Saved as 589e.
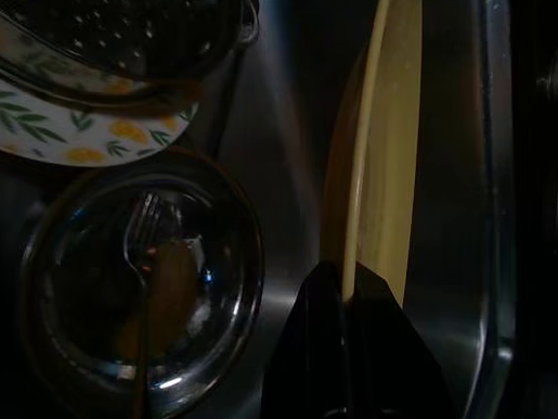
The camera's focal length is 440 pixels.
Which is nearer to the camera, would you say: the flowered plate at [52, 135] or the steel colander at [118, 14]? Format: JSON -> {"value": "flowered plate"}
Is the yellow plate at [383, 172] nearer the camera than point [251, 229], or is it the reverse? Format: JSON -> {"value": "yellow plate at [383, 172]"}
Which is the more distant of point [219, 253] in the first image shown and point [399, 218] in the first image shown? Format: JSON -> {"value": "point [219, 253] in the first image shown"}
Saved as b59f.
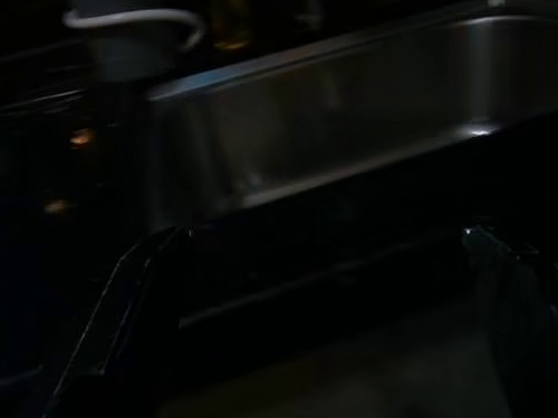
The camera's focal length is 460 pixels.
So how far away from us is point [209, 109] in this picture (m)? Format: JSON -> {"value_m": 0.578}
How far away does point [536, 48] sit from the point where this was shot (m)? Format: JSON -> {"value_m": 0.549}
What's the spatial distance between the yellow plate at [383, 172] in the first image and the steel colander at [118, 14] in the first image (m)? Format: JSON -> {"value_m": 0.183}
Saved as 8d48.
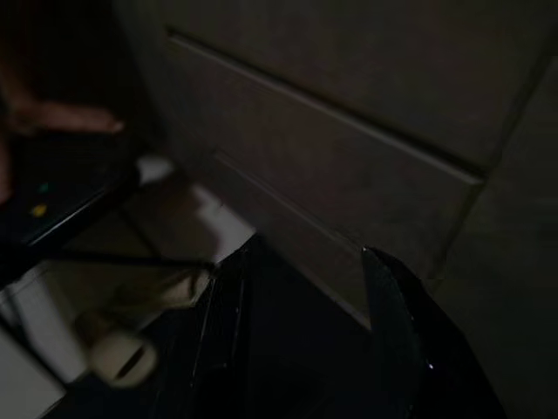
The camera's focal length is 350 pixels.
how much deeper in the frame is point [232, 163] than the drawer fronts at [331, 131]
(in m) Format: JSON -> {"value_m": 0.311}
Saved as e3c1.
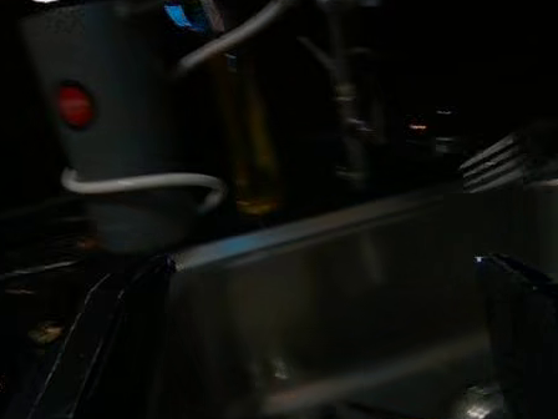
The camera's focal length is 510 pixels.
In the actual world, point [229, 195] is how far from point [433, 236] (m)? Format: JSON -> {"value_m": 0.229}
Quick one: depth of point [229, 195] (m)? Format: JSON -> {"value_m": 0.566}
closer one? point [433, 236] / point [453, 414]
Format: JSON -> {"value": "point [453, 414]"}
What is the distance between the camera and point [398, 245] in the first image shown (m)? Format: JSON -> {"value_m": 0.234}
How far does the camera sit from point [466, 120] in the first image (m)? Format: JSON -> {"value_m": 0.331}
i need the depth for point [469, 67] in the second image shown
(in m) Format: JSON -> {"value_m": 0.611}
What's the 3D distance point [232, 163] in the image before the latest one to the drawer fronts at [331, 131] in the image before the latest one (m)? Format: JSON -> {"value_m": 0.345}
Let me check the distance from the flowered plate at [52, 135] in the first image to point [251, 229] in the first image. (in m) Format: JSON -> {"value_m": 0.159}
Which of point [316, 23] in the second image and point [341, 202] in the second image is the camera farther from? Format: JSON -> {"value": "point [316, 23] in the second image"}
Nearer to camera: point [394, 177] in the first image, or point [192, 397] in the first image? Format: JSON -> {"value": "point [394, 177] in the first image"}
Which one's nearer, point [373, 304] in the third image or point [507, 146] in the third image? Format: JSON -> {"value": "point [373, 304] in the third image"}
